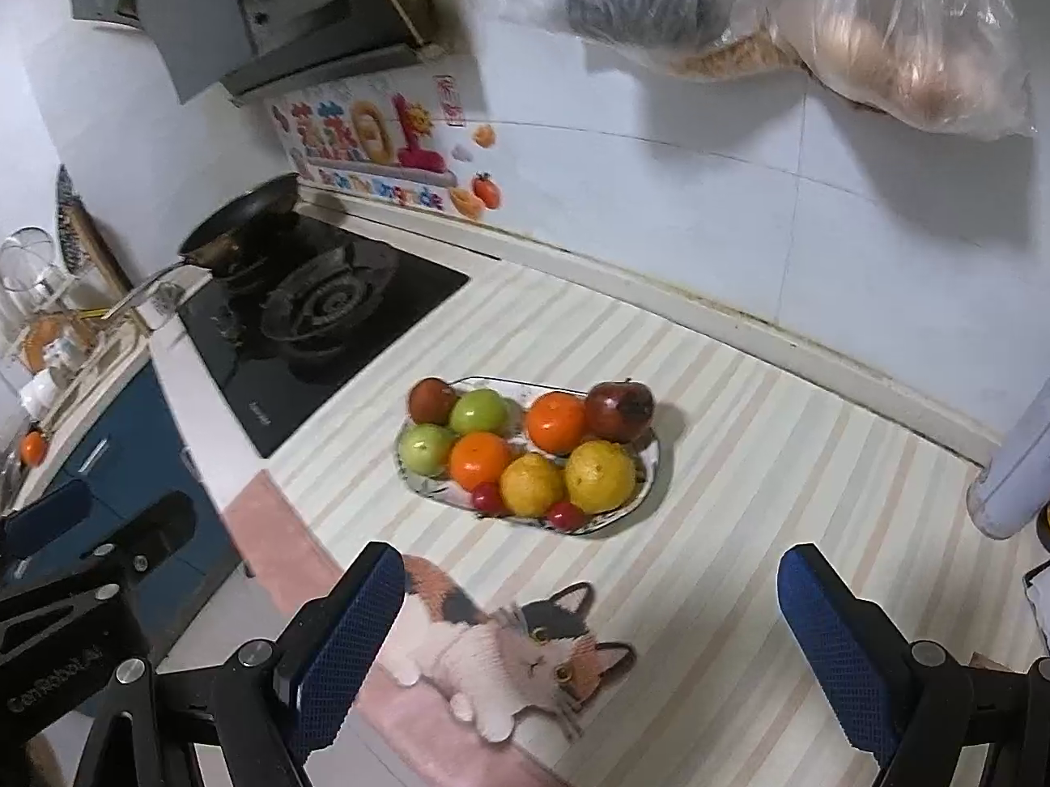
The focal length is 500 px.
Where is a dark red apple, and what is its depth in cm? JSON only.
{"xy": [617, 410], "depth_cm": 44.3}
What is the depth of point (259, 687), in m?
0.062
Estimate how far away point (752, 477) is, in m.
0.476
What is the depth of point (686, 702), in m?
0.352
